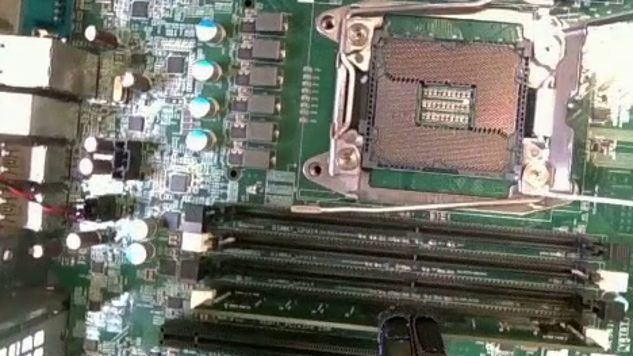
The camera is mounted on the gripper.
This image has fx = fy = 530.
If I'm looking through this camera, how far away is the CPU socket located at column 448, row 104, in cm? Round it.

Around 20 cm.

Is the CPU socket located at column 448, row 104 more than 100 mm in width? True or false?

False.

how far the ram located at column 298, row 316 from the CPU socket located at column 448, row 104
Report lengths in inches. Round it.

Around 4 in.

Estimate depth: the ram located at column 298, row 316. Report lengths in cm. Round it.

Around 19 cm.

